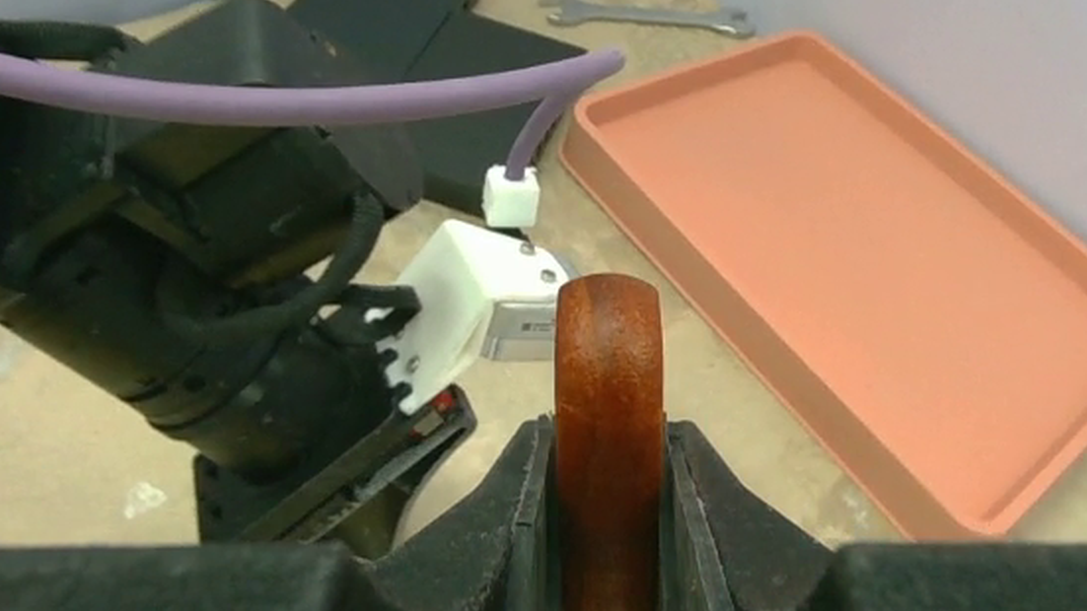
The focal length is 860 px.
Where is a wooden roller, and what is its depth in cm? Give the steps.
Position in the image: (612, 424)
Edge pixels: (559, 497), (657, 497)
Span in pixels = 657 - 559 = 98 px
Physical span: about 1.1 cm
Distance = focal length * physical span / span in pixels = 860 * 1.1 / 98 = 9.7 cm
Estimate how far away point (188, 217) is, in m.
0.219
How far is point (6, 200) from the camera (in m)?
0.204
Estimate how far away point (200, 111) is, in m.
0.178
